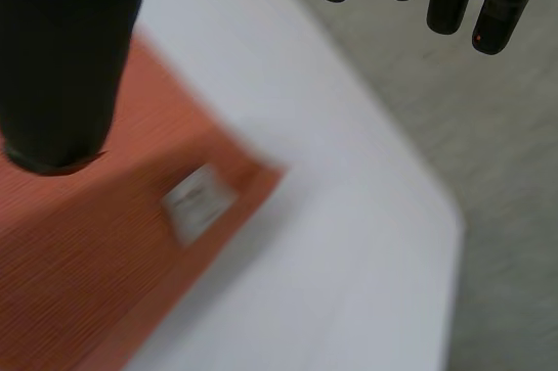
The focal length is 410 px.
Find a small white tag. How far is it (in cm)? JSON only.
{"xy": [196, 202], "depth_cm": 25.5}
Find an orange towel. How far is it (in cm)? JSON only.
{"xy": [93, 263], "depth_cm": 19.7}
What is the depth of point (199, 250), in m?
0.24
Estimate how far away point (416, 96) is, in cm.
62.0
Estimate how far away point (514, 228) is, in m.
0.63
